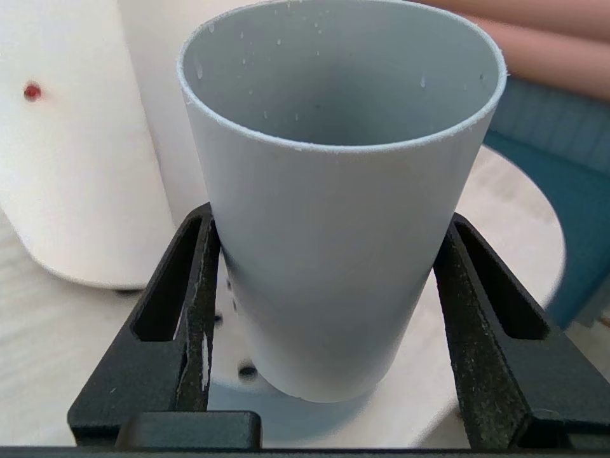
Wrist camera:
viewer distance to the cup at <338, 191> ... 8 centimetres
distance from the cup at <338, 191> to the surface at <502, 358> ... 5 centimetres
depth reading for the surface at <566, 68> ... 86 centimetres
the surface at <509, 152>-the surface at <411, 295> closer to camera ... the surface at <411, 295>
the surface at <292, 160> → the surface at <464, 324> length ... 6 centimetres
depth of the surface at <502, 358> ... 8 centimetres
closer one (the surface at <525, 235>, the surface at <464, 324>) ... the surface at <464, 324>
